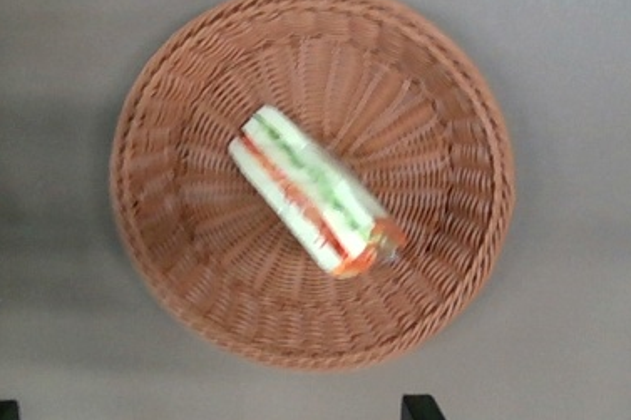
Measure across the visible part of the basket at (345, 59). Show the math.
Actual span ≈ 29.1 cm
Edge pixels: (111, 177), (511, 177)
Apparent span = 511 - 111 = 400 px
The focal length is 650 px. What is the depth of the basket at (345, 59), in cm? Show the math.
Distance = focal length * actual span / apparent span = 650 * 29.1 / 400 = 47.3 cm
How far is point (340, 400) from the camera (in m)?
0.59
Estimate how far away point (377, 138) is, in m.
0.50
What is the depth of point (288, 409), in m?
0.60
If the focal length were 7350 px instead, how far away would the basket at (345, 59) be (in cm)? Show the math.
Distance = focal length * actual span / apparent span = 7350 * 29.1 / 400 = 534.7 cm
